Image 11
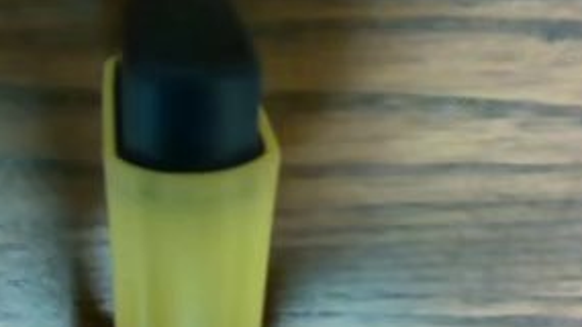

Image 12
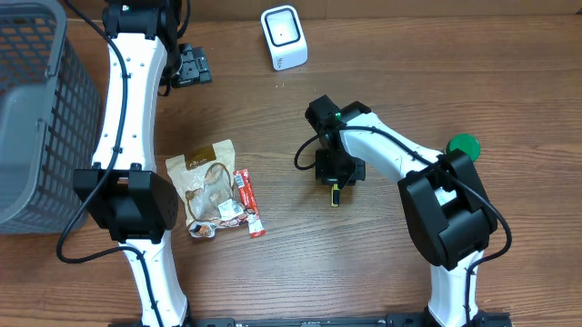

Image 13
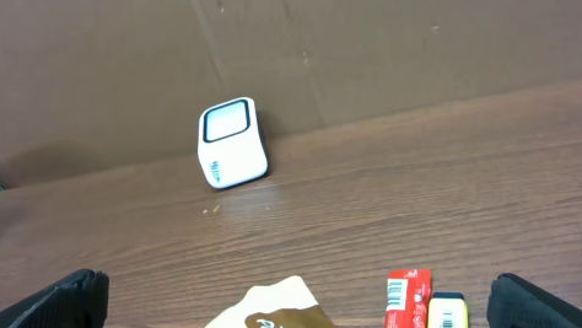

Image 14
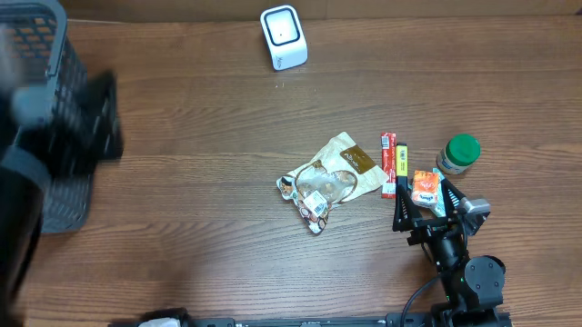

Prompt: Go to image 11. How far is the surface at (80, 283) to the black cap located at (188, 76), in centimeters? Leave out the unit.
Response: 4.3

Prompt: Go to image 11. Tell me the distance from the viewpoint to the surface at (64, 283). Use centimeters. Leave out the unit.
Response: 8.6

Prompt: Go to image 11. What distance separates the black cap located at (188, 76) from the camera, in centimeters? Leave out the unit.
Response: 5.6

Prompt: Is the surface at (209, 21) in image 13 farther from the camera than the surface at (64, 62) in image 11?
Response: yes

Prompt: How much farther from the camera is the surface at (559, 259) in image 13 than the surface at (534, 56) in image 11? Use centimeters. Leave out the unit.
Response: 21.3

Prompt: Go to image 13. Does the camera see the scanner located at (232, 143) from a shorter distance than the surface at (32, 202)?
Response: yes

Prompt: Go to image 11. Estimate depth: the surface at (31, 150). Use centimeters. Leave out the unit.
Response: 7.5

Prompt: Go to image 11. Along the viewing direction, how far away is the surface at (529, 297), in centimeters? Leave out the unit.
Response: 9.9

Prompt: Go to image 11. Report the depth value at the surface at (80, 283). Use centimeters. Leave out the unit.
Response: 8.6

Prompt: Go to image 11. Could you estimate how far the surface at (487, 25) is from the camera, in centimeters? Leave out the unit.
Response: 7.6

